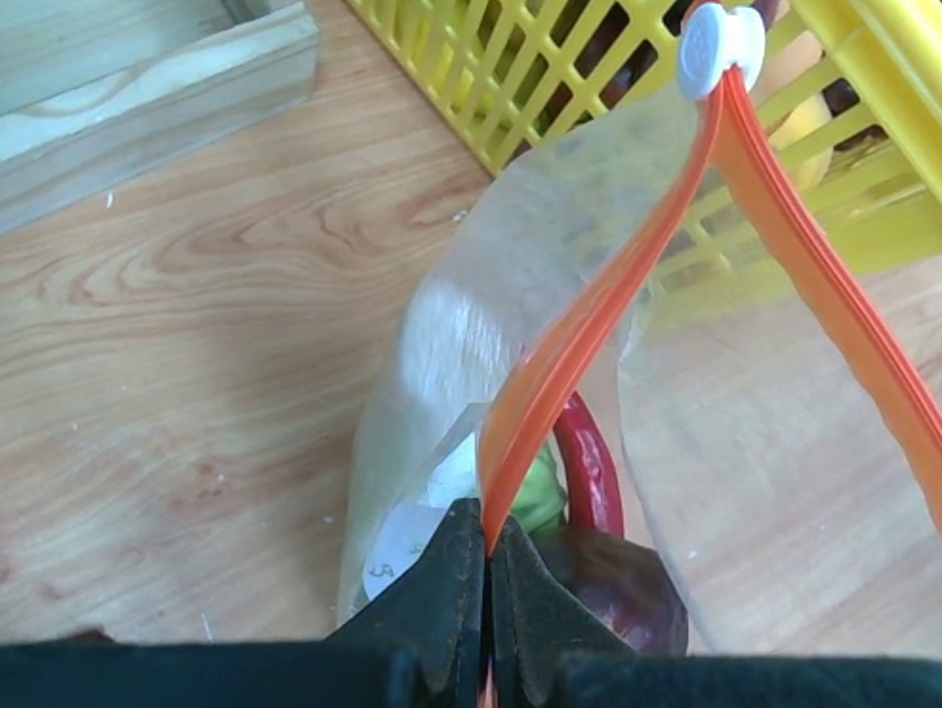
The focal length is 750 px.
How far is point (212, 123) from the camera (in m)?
0.337
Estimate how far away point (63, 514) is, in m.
0.310
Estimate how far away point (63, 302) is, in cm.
32.2
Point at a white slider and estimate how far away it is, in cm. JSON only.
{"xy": [717, 48], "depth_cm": 12.6}
